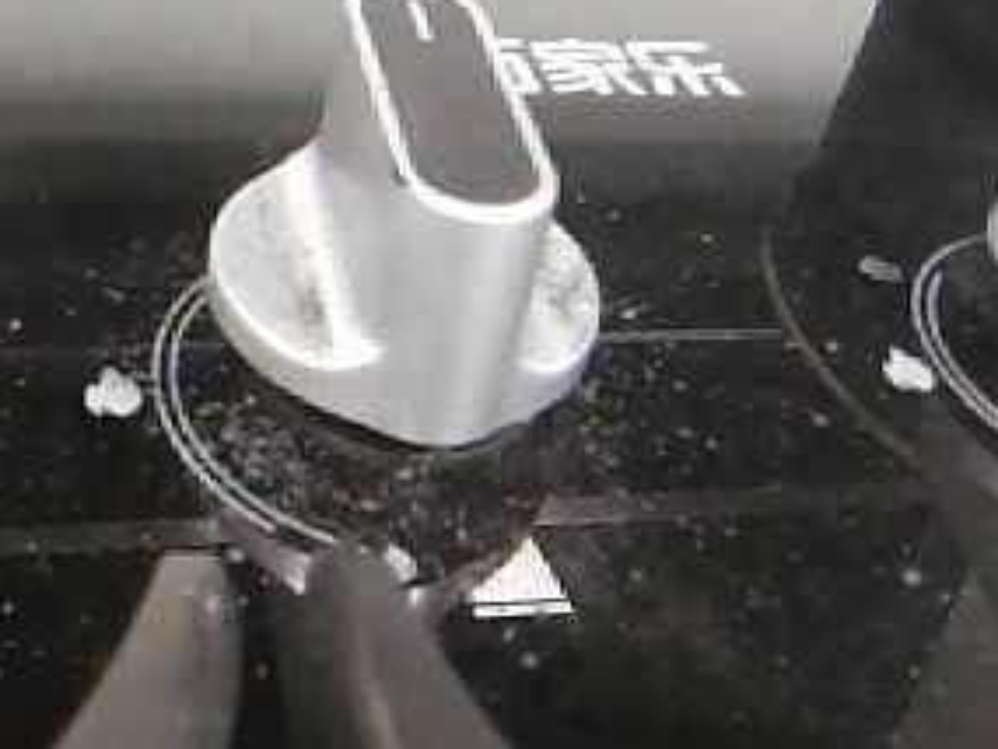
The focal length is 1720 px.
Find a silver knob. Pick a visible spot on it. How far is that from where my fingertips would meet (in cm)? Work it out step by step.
Where the fingertips would meet: pixel (272, 679), depth: about 11.6 cm
Silver knob: pixel (397, 274), depth: about 16.8 cm
Ahead = object depth - fingertip depth = 16.8 - 11.6 = 5.2 cm
Right of the fingertips: about 1.2 cm
Down from the fingertips: about -2.5 cm
Distance = sqrt(ahead^2 + right^2 + down^2) = sqrt(5.2^2 + 1.2^2 + (-2.5)^2) = 5.9 cm
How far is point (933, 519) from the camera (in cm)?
19.1
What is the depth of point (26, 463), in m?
0.181
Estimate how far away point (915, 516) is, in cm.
19.1
